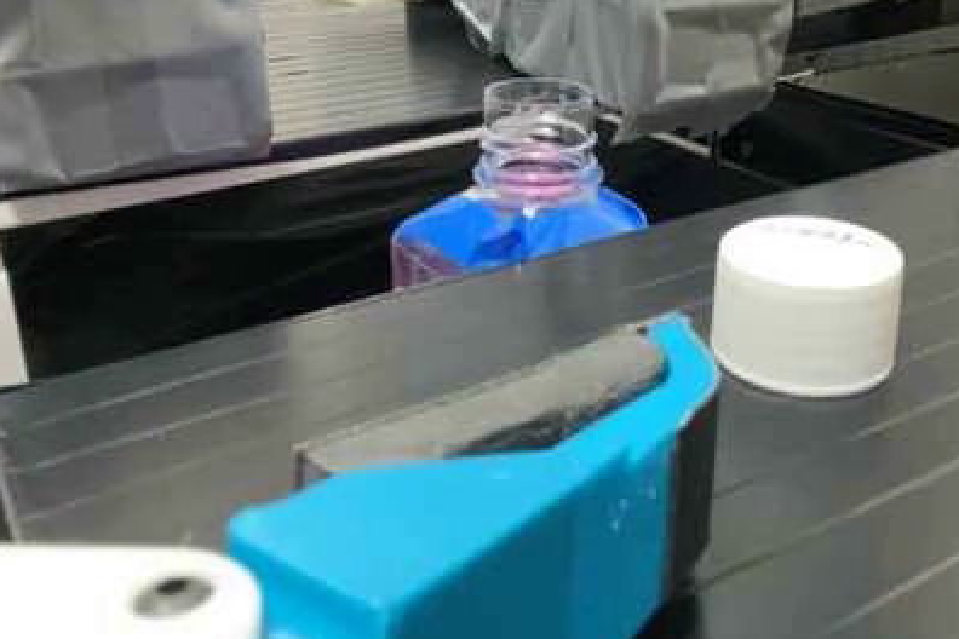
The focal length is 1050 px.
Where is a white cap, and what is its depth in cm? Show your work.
Position in the image: (812, 311)
Opposite edges: (712, 299), (900, 314)
Size in the image = sqrt((900 - 712)^2 + (314 - 299)^2) = 189 px
Real size: about 3.8 cm
Depth = focal length * real size / size in the image = 1050 * 3.8 / 189 = 21.1 cm
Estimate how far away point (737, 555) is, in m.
0.17
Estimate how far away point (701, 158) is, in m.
0.87
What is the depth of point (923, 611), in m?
0.16
